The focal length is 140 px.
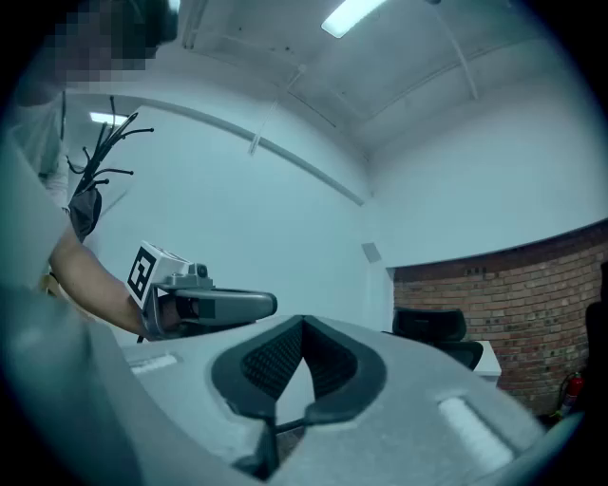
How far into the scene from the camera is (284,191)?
1098mm

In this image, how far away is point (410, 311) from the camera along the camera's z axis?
0.548 metres

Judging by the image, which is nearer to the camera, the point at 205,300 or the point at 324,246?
the point at 205,300

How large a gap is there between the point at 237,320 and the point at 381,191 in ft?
6.763

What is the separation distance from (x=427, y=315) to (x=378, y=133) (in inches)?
93.05

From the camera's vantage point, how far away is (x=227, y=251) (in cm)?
77.8

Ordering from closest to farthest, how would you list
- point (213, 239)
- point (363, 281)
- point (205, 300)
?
point (205, 300) → point (213, 239) → point (363, 281)

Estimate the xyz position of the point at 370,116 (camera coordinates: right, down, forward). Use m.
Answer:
(0.905, -1.743, 1.499)

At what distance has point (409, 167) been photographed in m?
1.426

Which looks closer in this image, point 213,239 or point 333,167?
point 213,239

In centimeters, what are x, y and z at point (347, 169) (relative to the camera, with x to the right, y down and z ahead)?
(50.9, -88.8, 159.9)

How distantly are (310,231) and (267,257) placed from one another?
42.4 cm

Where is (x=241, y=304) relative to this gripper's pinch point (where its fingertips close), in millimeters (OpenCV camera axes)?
(-52, 4, 15)

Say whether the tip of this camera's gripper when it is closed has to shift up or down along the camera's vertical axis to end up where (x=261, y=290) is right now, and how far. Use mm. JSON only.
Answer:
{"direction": "down", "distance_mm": 245}

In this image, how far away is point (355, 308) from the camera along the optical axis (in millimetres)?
1279

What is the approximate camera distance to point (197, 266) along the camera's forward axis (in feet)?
0.549

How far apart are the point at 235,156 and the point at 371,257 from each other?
161.1 cm

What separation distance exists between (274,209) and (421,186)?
1587mm

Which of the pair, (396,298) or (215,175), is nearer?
(215,175)

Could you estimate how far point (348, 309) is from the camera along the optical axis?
1.216 m

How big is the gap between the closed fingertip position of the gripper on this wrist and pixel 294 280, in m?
0.906

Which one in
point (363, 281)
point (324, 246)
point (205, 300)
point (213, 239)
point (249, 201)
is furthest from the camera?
point (363, 281)

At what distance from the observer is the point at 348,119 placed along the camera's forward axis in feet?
5.567

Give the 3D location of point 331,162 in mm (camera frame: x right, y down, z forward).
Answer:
(281, -871, 1439)

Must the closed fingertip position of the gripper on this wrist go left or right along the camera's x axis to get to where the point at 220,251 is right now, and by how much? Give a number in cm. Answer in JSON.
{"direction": "left", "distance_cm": 47.8}

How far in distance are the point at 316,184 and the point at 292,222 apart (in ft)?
1.718

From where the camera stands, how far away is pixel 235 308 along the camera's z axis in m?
0.118
